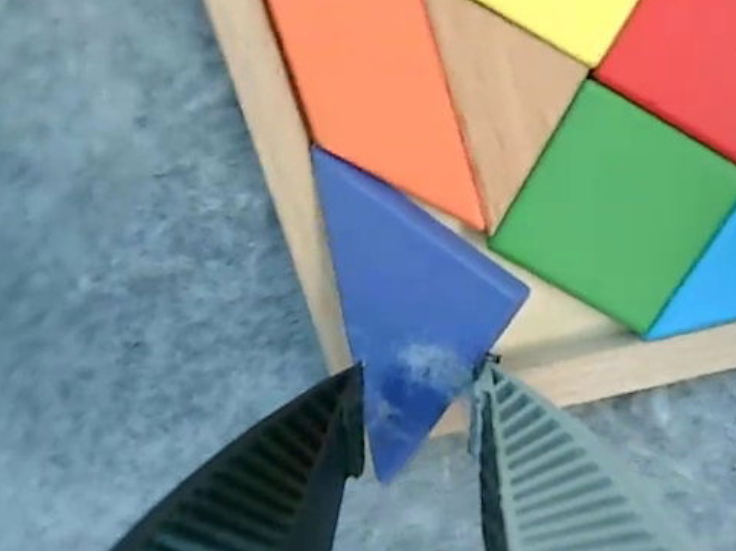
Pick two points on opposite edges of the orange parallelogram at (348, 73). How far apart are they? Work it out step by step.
Real size ≈ 2.6 cm
Edges: (298, 90), (437, 44)
Size in the image = √((437 - 298)² + (90 - 44)²) = 146 px
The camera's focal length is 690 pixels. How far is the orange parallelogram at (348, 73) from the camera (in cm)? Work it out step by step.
Distance from the camera = focal length · real size / size in the image = 690 · 2.6 / 146 = 12.3 cm
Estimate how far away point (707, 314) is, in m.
0.131
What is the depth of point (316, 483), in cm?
9.9
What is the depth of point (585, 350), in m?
0.139
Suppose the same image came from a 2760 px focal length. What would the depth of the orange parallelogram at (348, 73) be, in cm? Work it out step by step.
Distance from the camera = focal length · real size / size in the image = 2760 · 2.6 / 146 = 49.2 cm
